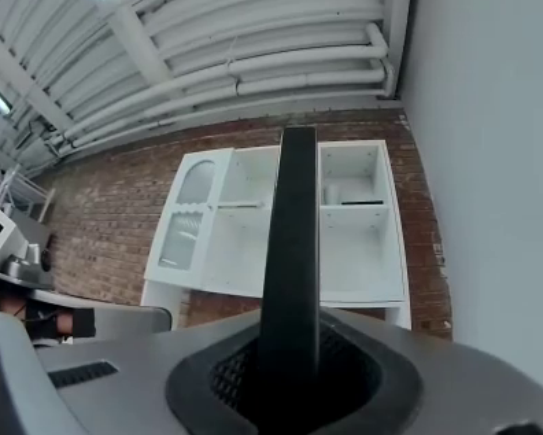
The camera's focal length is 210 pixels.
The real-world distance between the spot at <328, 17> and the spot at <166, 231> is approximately 64.2 inches.
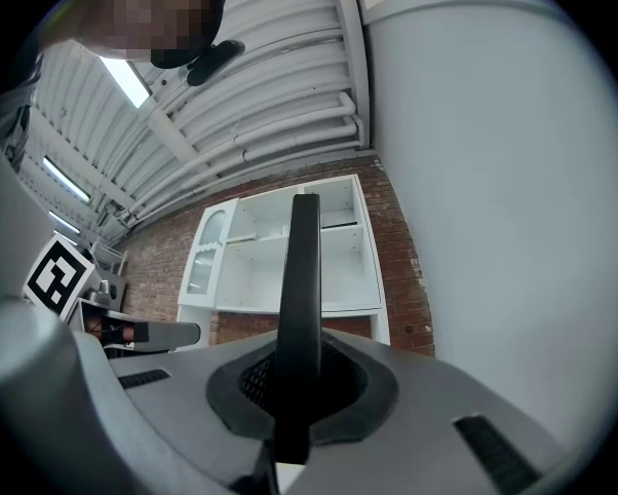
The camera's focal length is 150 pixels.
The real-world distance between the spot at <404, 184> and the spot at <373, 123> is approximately 31.5 inches.
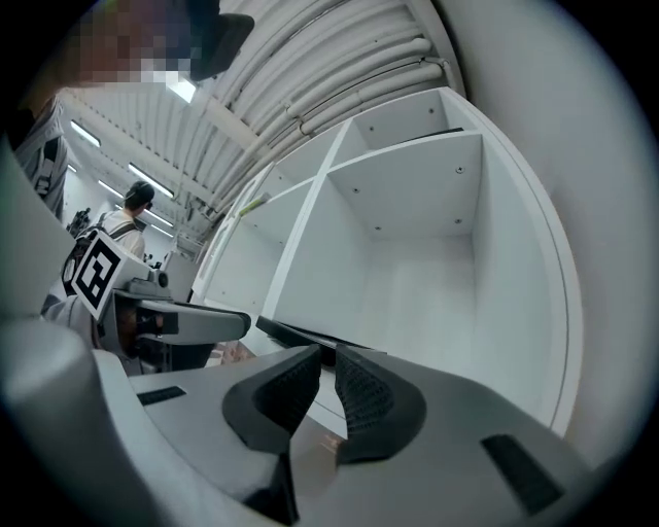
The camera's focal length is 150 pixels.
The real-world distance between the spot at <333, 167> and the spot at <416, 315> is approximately 13.3 inches.
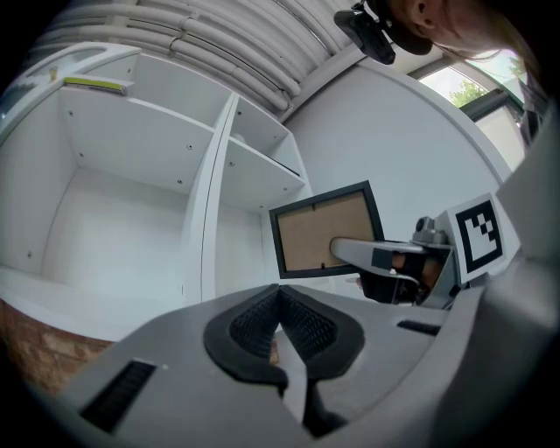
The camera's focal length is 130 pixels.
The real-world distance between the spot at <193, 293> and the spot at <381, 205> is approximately 27.2 inches.
